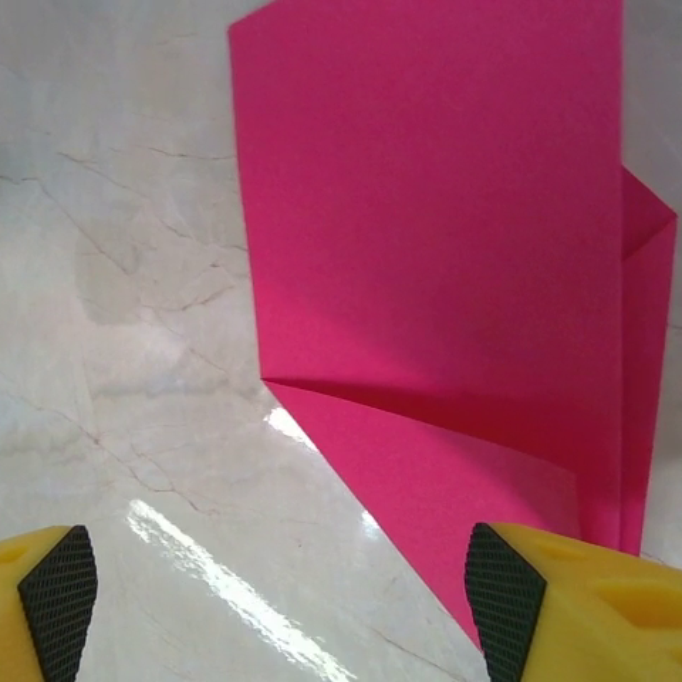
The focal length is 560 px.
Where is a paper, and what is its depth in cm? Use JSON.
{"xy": [462, 255], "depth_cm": 12.1}
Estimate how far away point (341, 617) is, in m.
0.16
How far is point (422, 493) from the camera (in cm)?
13.6
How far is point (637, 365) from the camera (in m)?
0.11
